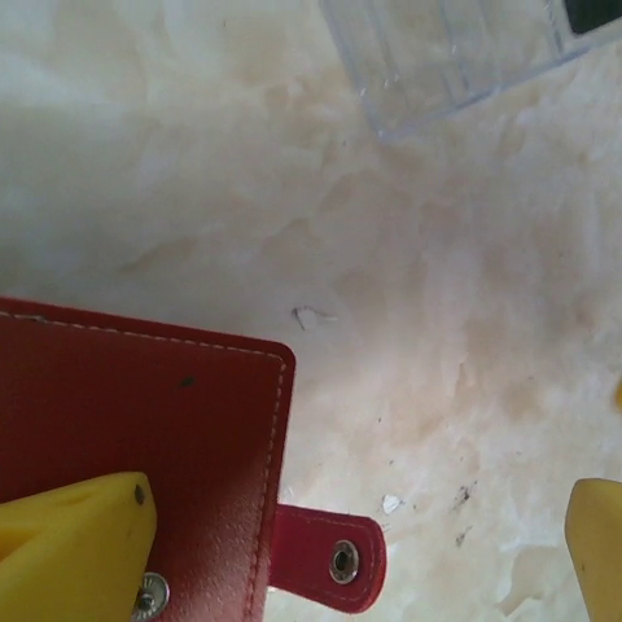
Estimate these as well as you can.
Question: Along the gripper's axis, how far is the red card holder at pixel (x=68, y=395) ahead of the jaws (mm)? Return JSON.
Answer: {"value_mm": 7}

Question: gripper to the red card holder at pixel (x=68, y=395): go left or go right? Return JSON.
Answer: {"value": "left"}

